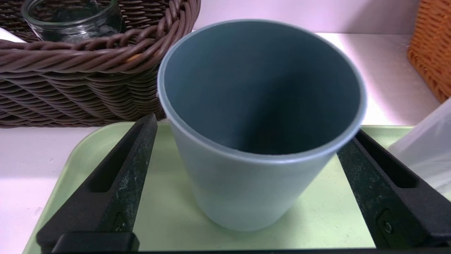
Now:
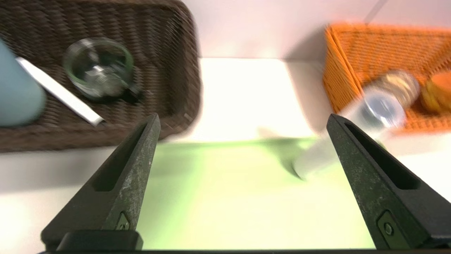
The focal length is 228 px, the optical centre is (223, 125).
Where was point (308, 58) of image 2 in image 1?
[379, 30]
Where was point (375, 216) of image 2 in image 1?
on the gripper
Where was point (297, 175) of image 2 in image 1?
hidden
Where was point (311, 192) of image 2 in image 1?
hidden
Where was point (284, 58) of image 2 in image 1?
[341, 31]
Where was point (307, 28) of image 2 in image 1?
out of view
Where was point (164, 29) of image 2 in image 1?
out of view
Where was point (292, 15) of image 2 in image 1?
out of view
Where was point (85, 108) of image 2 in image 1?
hidden
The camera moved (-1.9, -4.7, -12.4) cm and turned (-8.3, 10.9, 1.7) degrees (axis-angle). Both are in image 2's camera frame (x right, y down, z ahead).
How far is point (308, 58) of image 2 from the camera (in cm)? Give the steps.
Same point in image 1: (379, 30)
Lens distortion: small
Corrected for the turn = (379, 30) rotated by (8.3, -10.9, -1.7) degrees = (327, -3)
Disparity in y = -3 − 58 = -61 px
Pixels from centre = -3 − 125 = -128 px
Depth = (focal length × move down − pixels from centre × move ahead) ÷ disparity = (228 × (-4.7) − (-128) × (-12.4)) ÷ (-61) = (-1071.6 − 1587.2) ÷ (-61) = -2658.8 ÷ (-61) = 43.6 cm
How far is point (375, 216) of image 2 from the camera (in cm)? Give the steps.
Same point in image 1: it moves with the camera, so can't triangulate
Depth ≈ 8.2 cm
